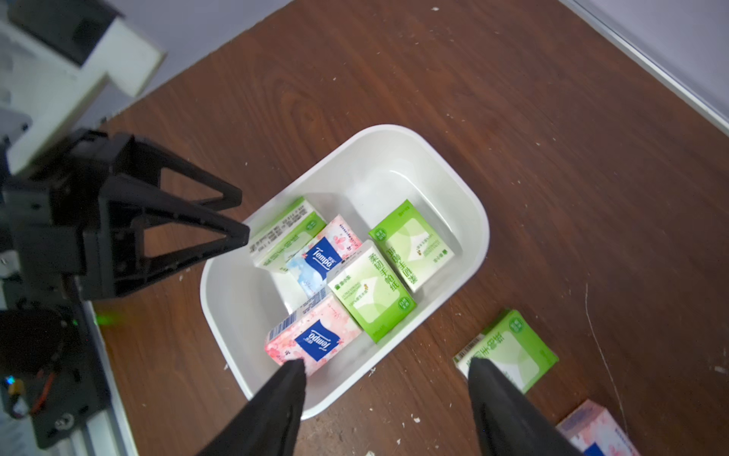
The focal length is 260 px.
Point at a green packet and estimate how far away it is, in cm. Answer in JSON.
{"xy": [507, 342], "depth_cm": 23.2}
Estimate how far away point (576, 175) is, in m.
0.294
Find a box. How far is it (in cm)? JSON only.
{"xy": [363, 281], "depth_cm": 23.6}
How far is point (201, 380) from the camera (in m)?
0.272
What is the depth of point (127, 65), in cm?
13.7
